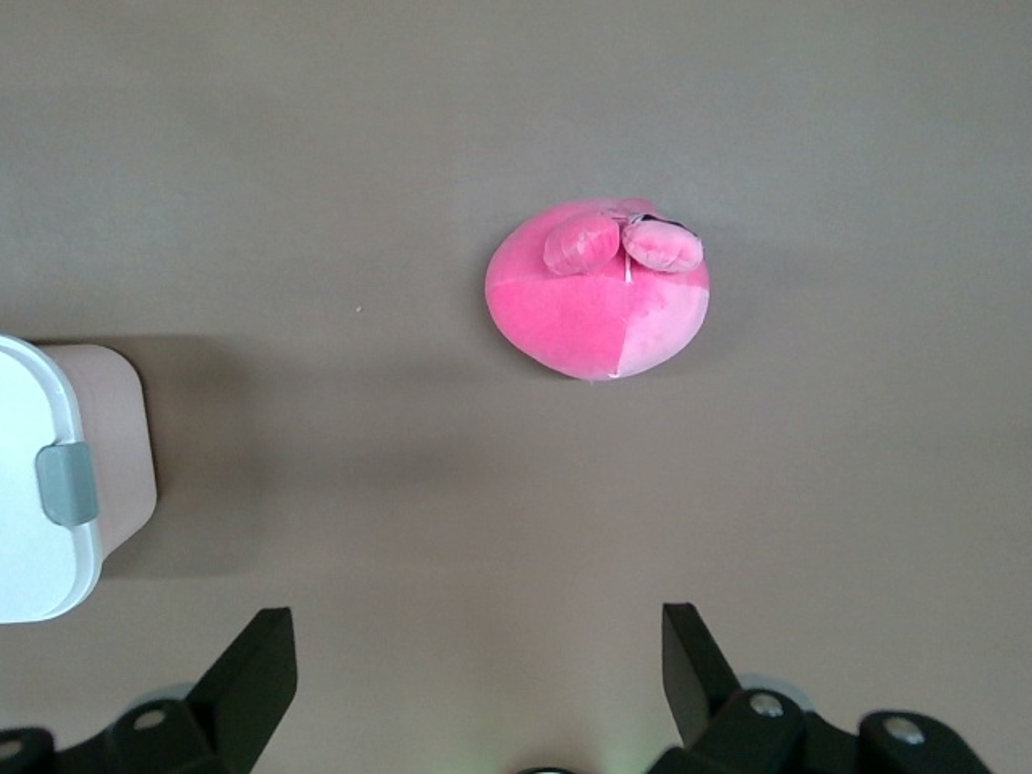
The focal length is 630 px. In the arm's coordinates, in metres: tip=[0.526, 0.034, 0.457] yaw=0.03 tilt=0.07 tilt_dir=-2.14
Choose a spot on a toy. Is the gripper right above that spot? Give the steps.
Toy: pixel (597, 289)
Where the gripper would land: (521, 370)
Gap right in the picture ~ 0.059 m
Gap up in the picture ~ 0.080 m
Picture right, in the arm's axes = (cos(yaw), sin(yaw)) = (cos(0.03), sin(0.03)) = (1.000, 0.030)
Picture up, in the arm's axes = (-sin(yaw), cos(yaw)) = (-0.030, 1.000)
Move = gap right * picture right + gap up * picture up = 0.059 * (1.000, 0.030) + 0.080 * (-0.030, 1.000) = (0.057, 0.082) m
Goal = tip + move = (0.526, 0.034) + (0.057, 0.082) = (0.583, 0.116) m
Length of the move = sqrt(0.057**2 + 0.082**2) = 0.100 m
Lined up (within 0.02 m)? 0.100 >= 0.02, so no
